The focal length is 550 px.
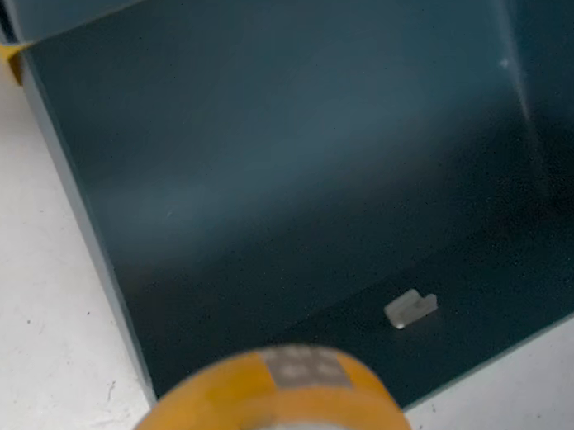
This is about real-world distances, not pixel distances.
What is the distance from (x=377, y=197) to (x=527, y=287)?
5.4cm

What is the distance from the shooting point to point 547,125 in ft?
0.814

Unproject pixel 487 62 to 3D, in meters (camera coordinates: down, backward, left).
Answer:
(-0.055, -0.242, -0.072)

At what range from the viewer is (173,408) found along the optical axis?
8.7 centimetres

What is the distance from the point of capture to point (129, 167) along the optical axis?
0.184m

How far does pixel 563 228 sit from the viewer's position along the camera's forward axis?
0.791ft

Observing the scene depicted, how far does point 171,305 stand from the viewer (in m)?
0.196

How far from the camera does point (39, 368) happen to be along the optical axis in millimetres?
179

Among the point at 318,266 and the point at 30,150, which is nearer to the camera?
the point at 30,150

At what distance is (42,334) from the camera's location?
0.178m

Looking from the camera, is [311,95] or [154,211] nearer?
[154,211]

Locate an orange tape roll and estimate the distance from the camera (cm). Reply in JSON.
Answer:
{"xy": [263, 408], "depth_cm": 8.7}

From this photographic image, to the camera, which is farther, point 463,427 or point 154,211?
point 463,427

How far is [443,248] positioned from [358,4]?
95 mm

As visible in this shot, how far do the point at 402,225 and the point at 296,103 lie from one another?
0.063 m

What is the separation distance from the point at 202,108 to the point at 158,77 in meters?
0.019

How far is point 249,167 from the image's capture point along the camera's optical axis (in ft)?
0.666

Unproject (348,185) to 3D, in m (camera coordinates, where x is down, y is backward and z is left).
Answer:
(-0.010, -0.222, -0.020)
